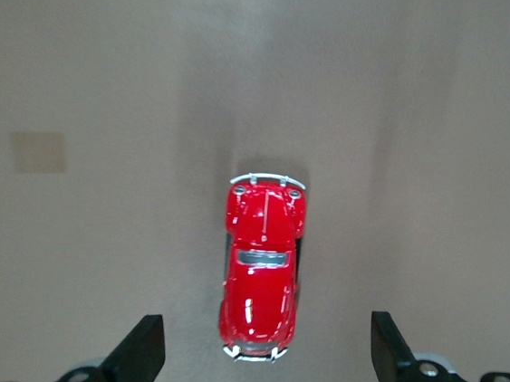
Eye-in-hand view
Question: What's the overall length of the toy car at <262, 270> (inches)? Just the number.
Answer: 4.3

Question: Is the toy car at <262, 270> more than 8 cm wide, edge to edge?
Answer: No.

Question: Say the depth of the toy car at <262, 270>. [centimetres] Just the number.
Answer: 18.4

